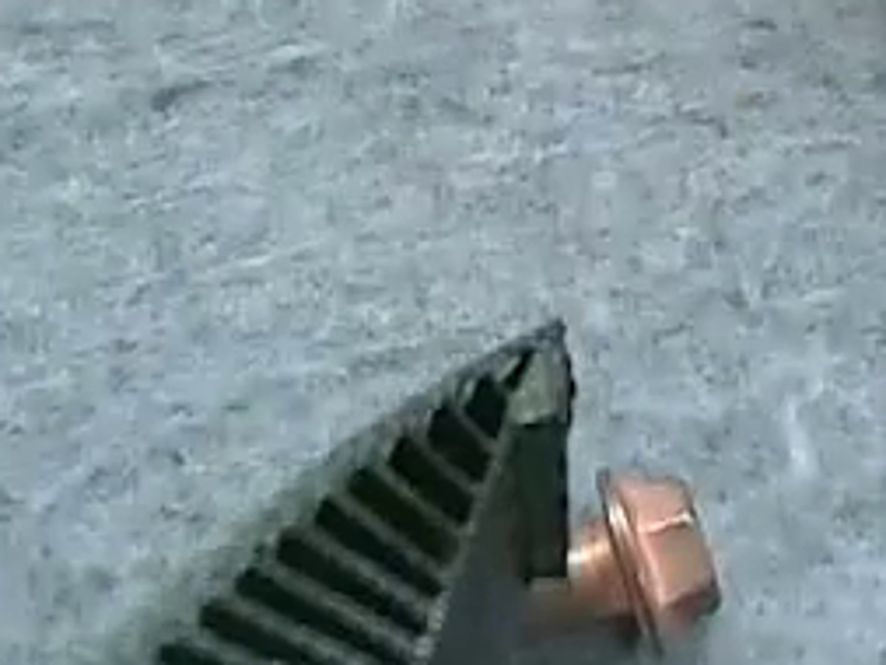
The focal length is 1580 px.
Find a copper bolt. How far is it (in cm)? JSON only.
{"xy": [639, 565], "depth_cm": 16.4}
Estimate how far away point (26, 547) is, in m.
0.182
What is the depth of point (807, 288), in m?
0.199
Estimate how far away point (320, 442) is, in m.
0.188
